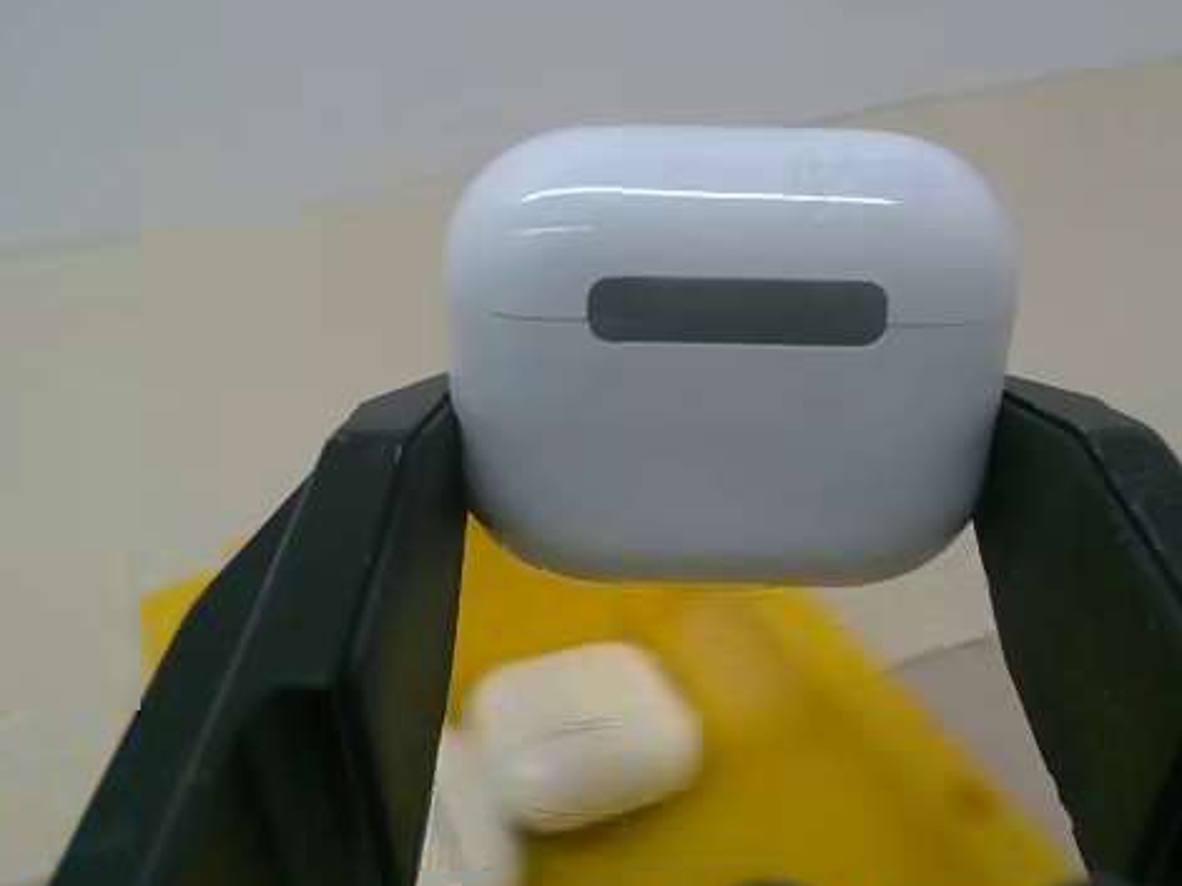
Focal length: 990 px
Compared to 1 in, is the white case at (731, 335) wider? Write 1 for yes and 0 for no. 1
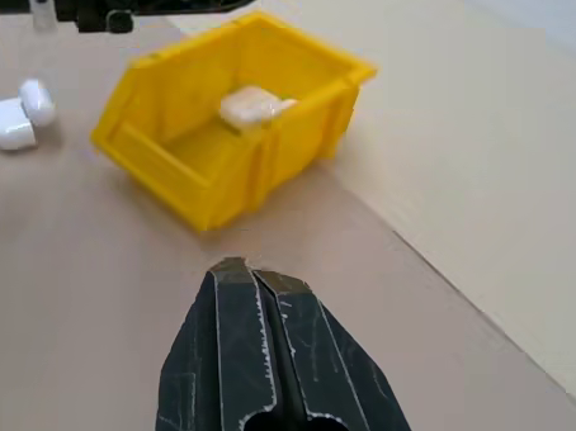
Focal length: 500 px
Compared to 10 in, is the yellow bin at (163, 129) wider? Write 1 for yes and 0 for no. 0
